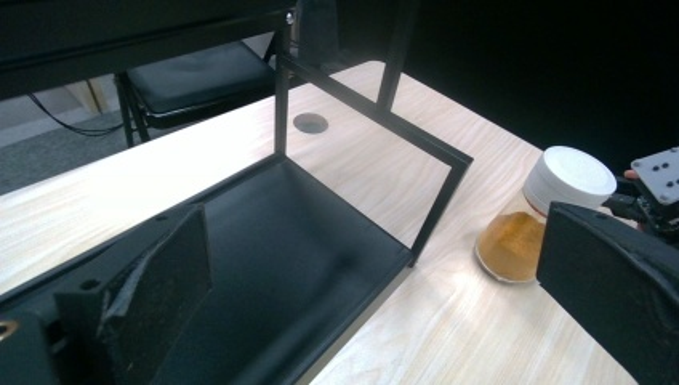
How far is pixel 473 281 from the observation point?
33.9 cm

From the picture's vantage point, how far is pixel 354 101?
0.928ft

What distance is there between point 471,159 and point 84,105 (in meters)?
1.675

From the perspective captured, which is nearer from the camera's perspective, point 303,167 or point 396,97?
point 303,167

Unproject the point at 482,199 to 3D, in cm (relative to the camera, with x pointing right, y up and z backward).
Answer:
(17.6, -0.8, -42.6)

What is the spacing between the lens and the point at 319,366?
0.264 m

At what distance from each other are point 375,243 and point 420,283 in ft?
0.185

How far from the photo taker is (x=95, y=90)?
4.547 feet

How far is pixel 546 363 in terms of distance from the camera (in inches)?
11.43

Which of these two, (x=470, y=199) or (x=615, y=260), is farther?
(x=470, y=199)

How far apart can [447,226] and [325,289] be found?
0.166 metres

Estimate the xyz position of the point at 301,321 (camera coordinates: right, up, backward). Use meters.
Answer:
(-0.030, -0.102, -0.274)

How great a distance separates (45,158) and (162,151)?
1.156 meters

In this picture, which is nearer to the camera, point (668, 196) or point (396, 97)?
point (668, 196)

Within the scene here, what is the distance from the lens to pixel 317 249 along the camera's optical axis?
0.322 metres

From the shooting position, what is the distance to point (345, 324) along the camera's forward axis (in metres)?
0.275

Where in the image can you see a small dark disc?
[309,122]

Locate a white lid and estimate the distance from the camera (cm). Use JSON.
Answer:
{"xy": [569, 177], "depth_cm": 24.7}

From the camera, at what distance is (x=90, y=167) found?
14.45 inches
